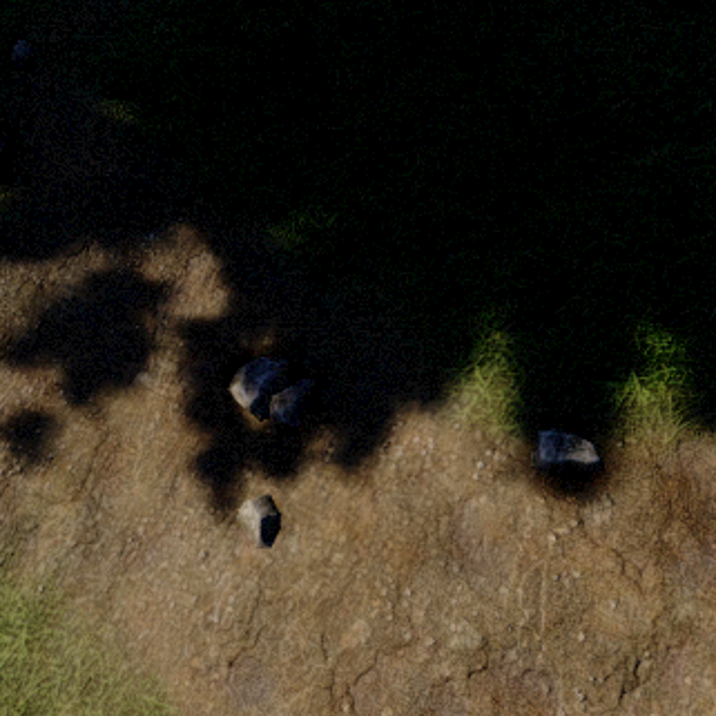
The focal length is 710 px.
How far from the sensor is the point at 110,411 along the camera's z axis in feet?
11.4

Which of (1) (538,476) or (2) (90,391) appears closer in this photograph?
(1) (538,476)

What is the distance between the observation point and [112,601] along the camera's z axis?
3.03 metres

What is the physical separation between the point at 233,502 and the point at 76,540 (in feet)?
2.63

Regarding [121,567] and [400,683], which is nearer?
[400,683]

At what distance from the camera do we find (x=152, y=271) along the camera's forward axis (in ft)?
12.4

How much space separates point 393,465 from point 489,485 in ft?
1.28

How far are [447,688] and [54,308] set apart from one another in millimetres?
2723

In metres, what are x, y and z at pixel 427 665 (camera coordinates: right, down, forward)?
(0.22, 1.05, 2.48)

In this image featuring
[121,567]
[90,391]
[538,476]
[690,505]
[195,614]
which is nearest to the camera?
[690,505]

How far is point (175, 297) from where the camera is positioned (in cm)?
369

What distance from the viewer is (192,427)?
3331mm

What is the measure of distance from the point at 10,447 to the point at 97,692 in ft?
4.29

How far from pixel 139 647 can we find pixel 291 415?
45.1 inches

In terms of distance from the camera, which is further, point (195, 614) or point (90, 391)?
point (90, 391)

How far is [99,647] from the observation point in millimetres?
2951

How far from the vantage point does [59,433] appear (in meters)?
3.47

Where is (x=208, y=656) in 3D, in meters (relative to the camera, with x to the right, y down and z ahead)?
(-0.60, 1.17, 2.76)

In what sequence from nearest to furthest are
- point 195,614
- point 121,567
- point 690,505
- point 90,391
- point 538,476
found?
point 690,505 < point 538,476 < point 195,614 < point 121,567 < point 90,391

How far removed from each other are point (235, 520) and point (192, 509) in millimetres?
234

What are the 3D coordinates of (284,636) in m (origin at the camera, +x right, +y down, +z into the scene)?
(-0.29, 1.05, 2.69)

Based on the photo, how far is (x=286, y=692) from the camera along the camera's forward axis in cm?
259

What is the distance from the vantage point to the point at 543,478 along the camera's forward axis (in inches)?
105
